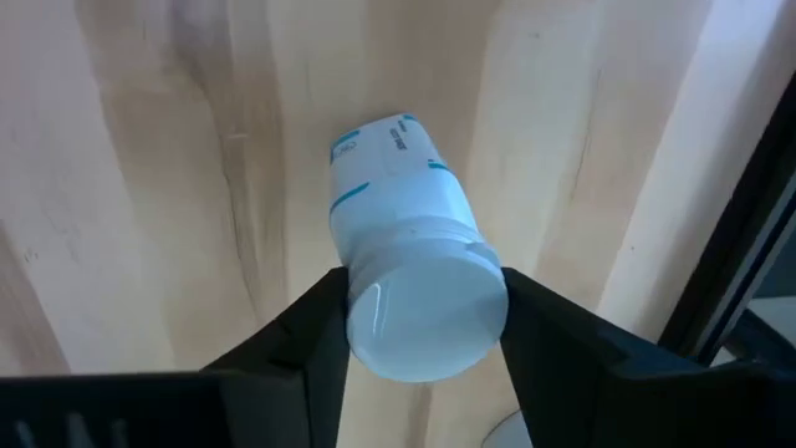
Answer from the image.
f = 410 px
To grasp the white bottle at (427, 291), the gripper must open about 3.7 cm.
Relative to the camera, the white bottle at (427, 291) sits at a depth of 8.7 cm.
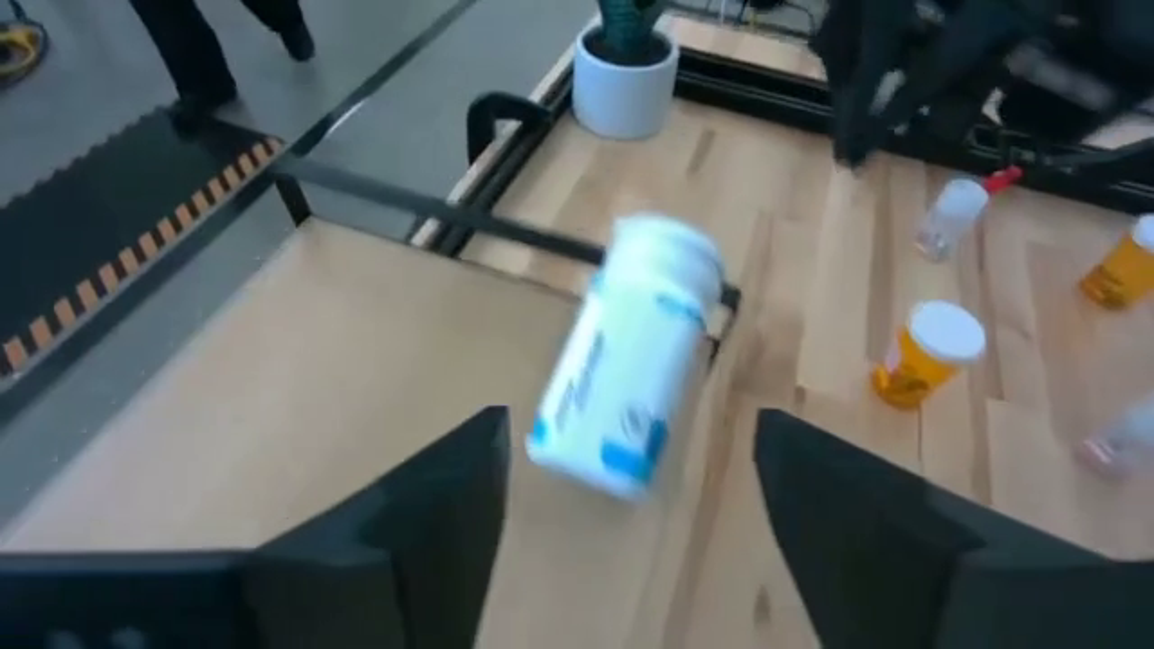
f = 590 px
To grasp the white cap at (947, 332), the gripper must open about 4.4 cm.
Relative to the camera, the bottle at (1115, 451) sits at a depth of 37.6 cm.
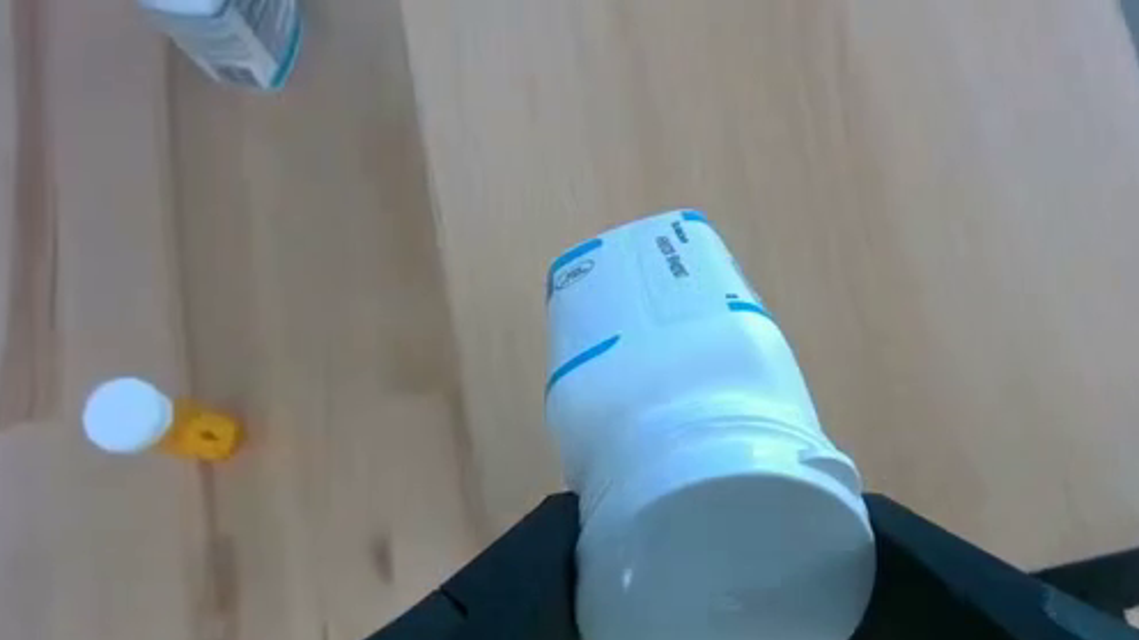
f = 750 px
Relative to the camera, the white cap at (127, 411) sits at a depth of 26.2 cm.
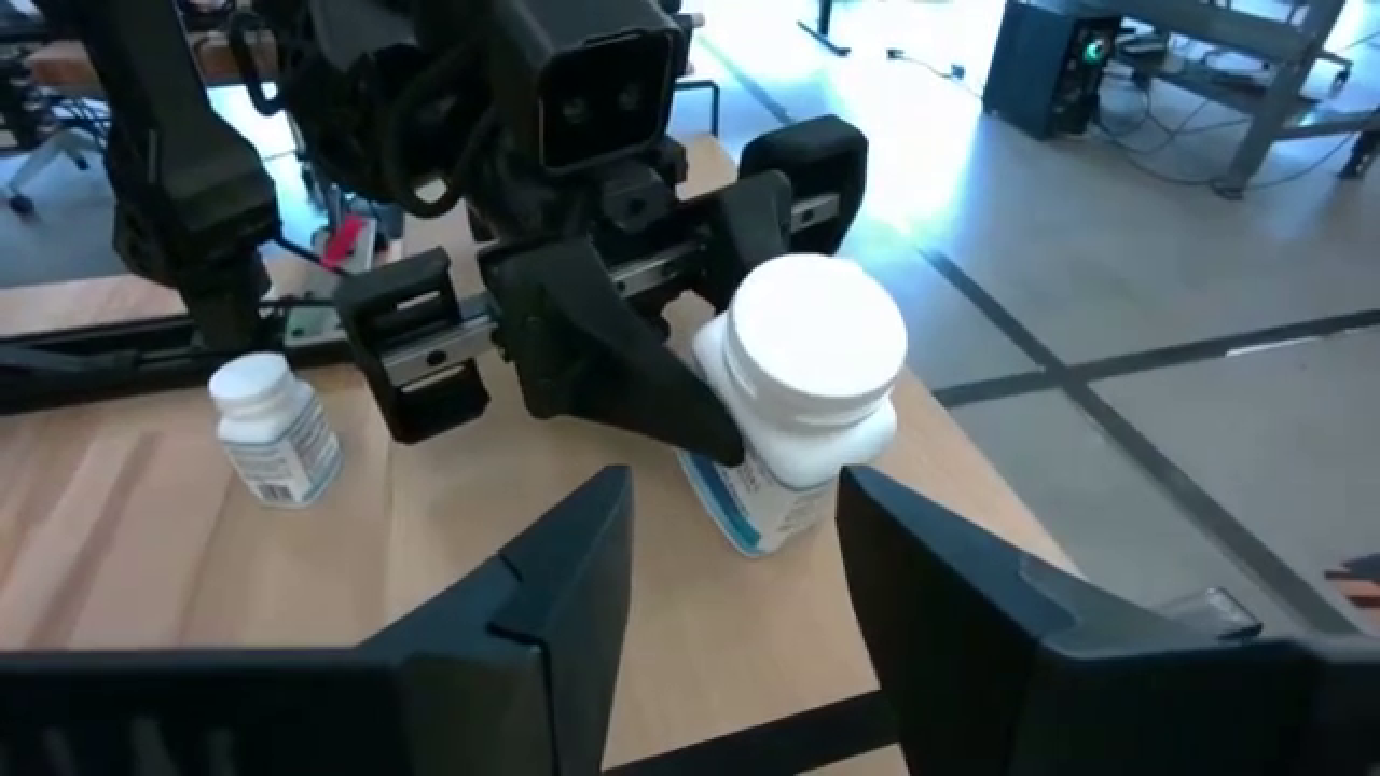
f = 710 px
Relative to the camera, the white bottle at (274, 434) sits at a depth of 37.8 cm.
